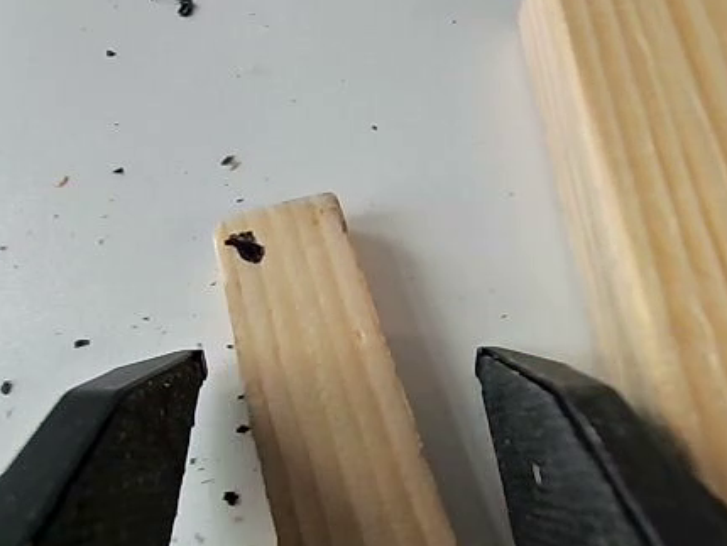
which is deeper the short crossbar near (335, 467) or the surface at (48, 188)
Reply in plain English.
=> I'd go with the surface at (48, 188).
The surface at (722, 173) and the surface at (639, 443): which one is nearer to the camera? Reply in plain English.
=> That would be the surface at (639, 443).
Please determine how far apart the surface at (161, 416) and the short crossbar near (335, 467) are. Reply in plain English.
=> That's roughly 3.0 cm.
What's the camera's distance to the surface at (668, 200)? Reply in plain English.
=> 9.5 cm or so.
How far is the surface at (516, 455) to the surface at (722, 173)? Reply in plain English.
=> Somewhere around 6.2 cm.
